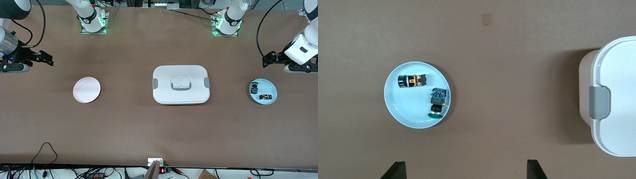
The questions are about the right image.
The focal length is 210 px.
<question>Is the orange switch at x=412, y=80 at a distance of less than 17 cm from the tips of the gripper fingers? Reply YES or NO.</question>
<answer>NO</answer>
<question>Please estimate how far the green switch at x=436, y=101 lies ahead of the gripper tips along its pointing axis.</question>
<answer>About 37.6 cm</answer>
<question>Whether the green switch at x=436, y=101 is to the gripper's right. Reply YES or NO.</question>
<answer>NO</answer>
